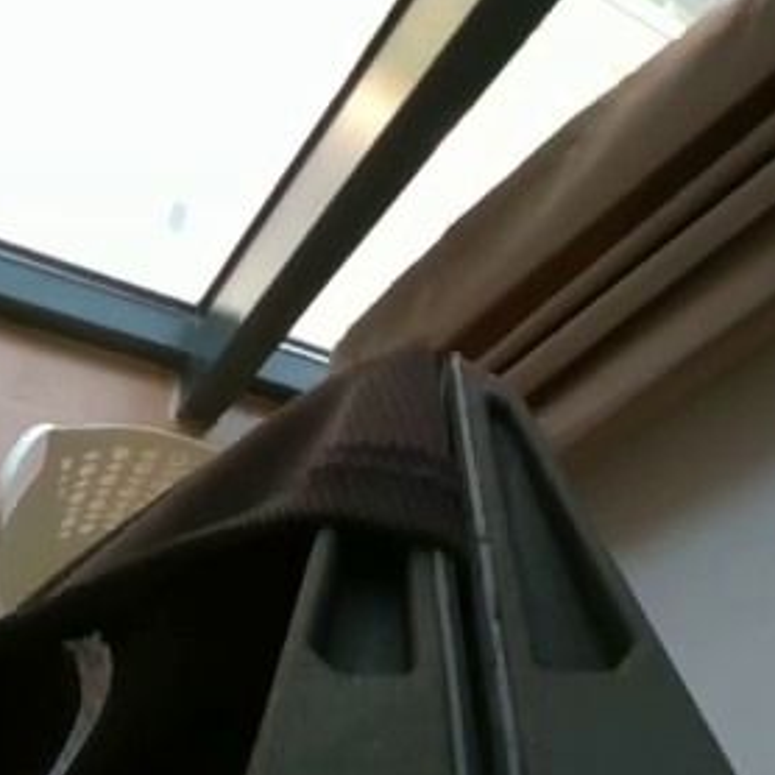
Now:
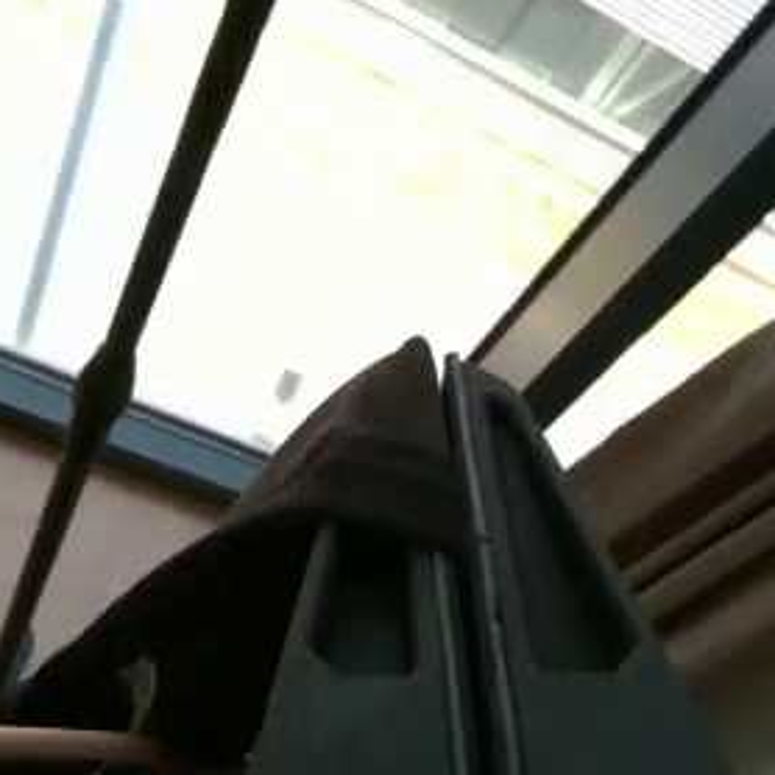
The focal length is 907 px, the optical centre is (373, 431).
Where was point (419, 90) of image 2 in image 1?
out of view
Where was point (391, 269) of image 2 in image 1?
[206, 53]
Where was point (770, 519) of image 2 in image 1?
[599, 310]
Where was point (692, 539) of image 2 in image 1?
[525, 336]
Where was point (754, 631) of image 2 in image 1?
[583, 426]
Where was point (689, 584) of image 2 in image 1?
[523, 382]
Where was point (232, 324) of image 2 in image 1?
[36, 124]
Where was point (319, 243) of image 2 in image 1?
[120, 23]
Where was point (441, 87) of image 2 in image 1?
out of view
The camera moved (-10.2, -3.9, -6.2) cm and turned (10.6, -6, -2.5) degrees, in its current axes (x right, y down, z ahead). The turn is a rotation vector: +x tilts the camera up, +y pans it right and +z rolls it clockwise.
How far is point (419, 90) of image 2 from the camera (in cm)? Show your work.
In image 1: out of view, so can't triangulate
Depth ≈ 112.8 cm
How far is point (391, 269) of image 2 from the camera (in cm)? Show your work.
In image 1: (206, 53)
Lens distortion: small
Corrected for the turn = (206, 53) rotated by (-10.6, 6, 2.5) degrees = (321, 237)
Parallax in x = 321 - 391 = -70 px
Pixels from centre = 321 - 373 = -52 px
Depth = (focal length * move right - pixels from centre * move ahead) / parallax = (907 * (-10.2) - (-52) * (-6.2)) / (-70) = (-9251.4 - 322.4) / (-70) = -9573.8 / (-70) = 136.8 cm
